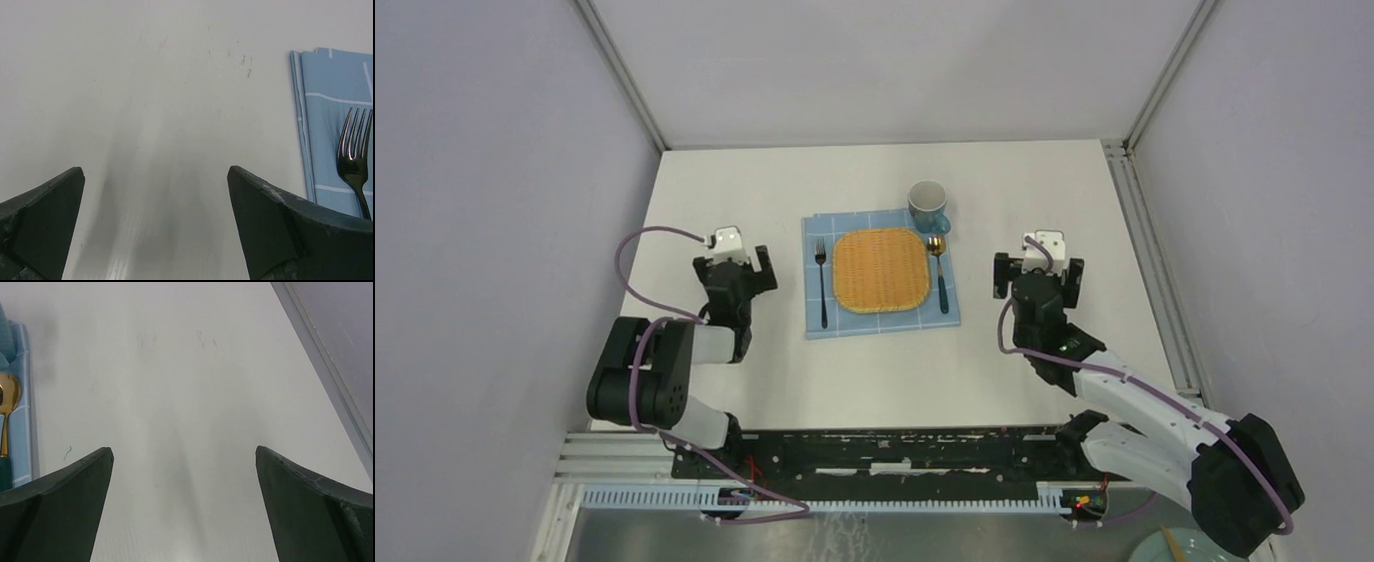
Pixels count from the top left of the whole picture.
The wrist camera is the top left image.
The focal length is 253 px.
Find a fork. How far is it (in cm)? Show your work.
Pixel: (353, 160)
Opposite edges: (336, 163), (367, 163)
Span in the image = 367 - 336 = 31 px
Real span ≈ 2.4 cm
Depth = focal length * real span / span in the image = 253 * 2.4 / 31 = 19.6 cm
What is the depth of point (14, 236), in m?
0.077
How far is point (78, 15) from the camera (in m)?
0.264
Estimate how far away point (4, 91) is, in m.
0.228
